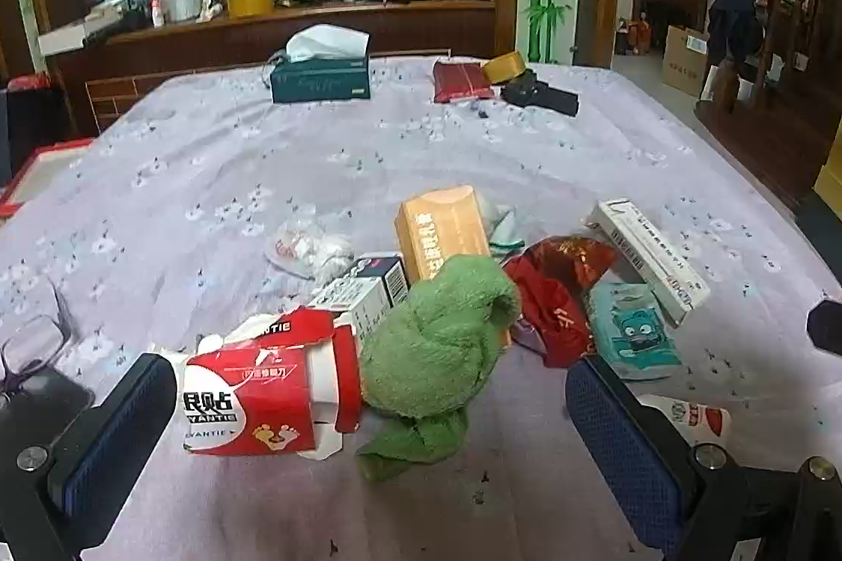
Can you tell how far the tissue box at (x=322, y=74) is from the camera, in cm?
Somewhere near 63.6 cm.
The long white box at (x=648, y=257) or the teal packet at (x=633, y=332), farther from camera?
The long white box is deeper.
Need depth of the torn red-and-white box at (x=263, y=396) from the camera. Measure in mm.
201 mm.
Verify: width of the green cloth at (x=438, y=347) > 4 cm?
Yes.
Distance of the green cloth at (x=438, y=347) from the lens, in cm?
About 19.6 cm from the camera.
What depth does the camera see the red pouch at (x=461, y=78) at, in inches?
26.4 in from the camera.
